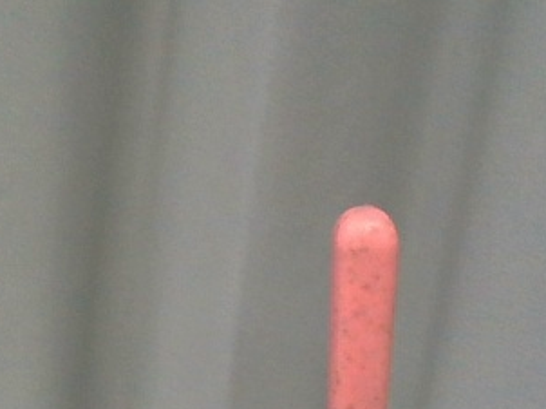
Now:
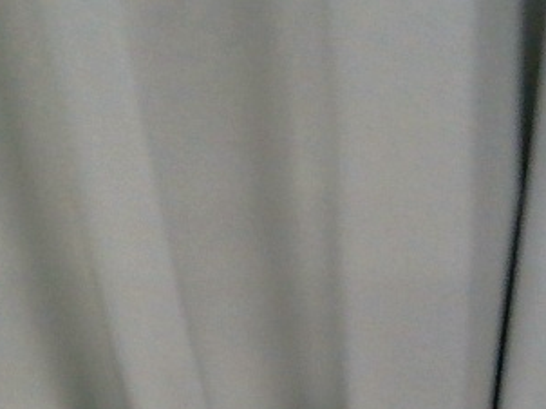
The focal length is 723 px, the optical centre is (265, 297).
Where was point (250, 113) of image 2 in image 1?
hidden
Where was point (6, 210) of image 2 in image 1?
[58, 371]
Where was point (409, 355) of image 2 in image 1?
out of view
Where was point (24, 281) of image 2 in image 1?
out of view
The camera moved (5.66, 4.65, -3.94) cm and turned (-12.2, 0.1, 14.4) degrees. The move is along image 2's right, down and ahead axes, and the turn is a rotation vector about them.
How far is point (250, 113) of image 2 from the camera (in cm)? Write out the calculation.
Match in image 1: hidden, so can't triangulate
Estimated depth ≈ 50.0 cm
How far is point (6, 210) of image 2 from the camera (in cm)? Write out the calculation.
Match in image 1: (58, 371)
Lens distortion: small
Without the rotation = (58, 371) rotated by (12.2, -0.1, -14.4) degrees = (64, 267)
Disparity in x = 64 - 6 = 58 px
Pixels from centre = 64 - 265 = -201 px
Depth = (focal length * move right - pixels from centre * move ahead) / disparity = (723 * 5.66 - (-201) * (-3.94)) / 58 = (4092.18 - 791.94) / 58 = 3300.24 / 58 = 56.9 cm
